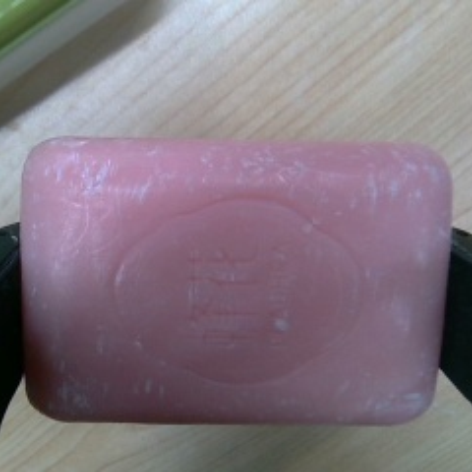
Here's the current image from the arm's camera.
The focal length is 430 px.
the pink soap bar aperture needed: 4.8 centimetres
true length of the pink soap bar: 7.3 centimetres
